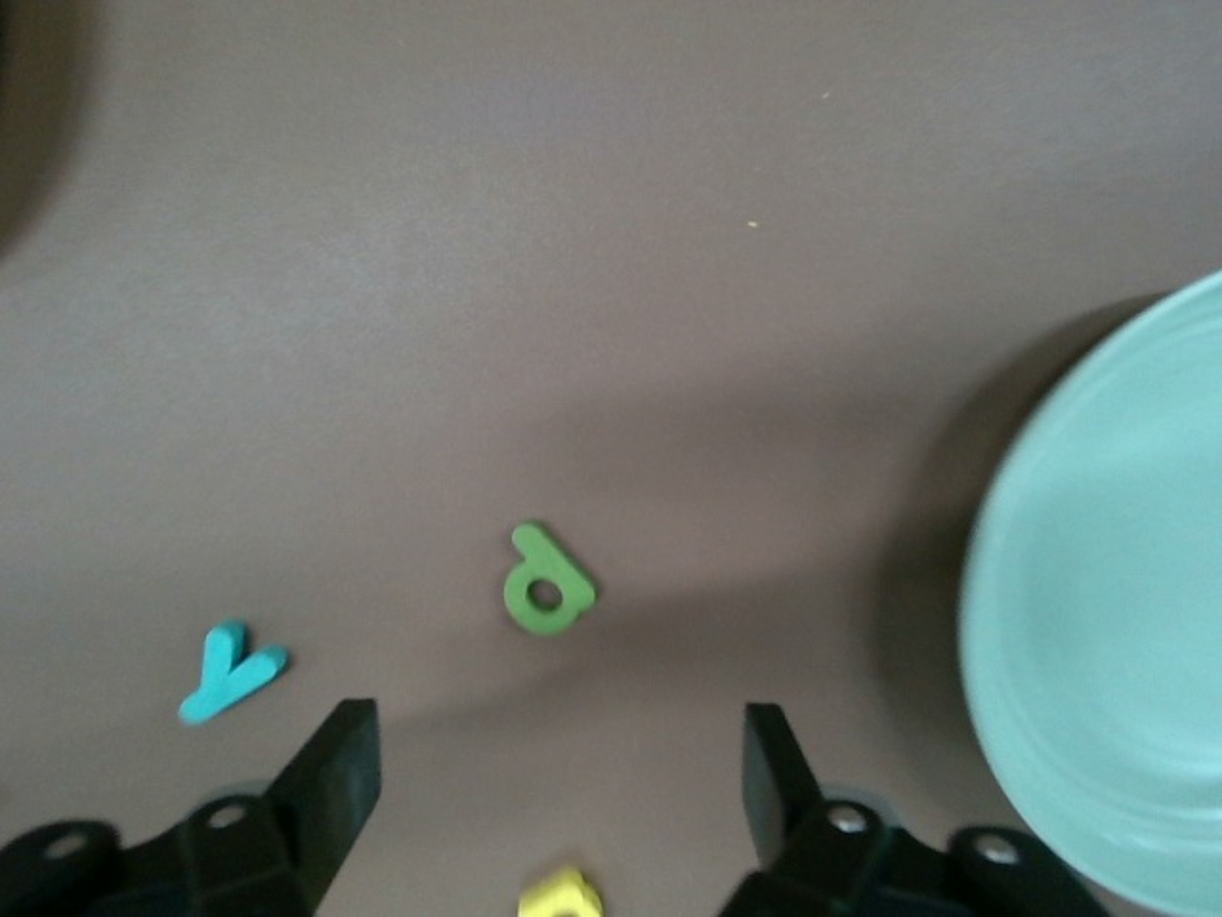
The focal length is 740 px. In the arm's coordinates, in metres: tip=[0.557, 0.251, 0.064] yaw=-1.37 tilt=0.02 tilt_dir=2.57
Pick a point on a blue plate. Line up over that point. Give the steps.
Blue plate: pixel (1093, 581)
Where the gripper would land: (582, 624)
Error right in the picture ≈ 0.156 m
Error up in the picture ≈ 0.013 m
Picture right, in the arm's axes = (cos(yaw), sin(yaw)) = (cos(-1.37), sin(-1.37)) = (0.199, -0.980)
Picture up, in the arm's axes = (-sin(yaw), cos(yaw)) = (0.980, 0.199)
Move = error right × picture right + error up × picture up = 0.156 × (0.199, -0.980) + 0.013 × (0.980, 0.199) = (0.044, -0.150) m
Target = tip + move = (0.557, 0.251) + (0.044, -0.150) = (0.601, 0.101) m
Distance to move = √(0.044² + (-0.150)²) = 0.156 m
Lined up before moving (within 0.02 m)? 0.156 ≥ 0.02, so no
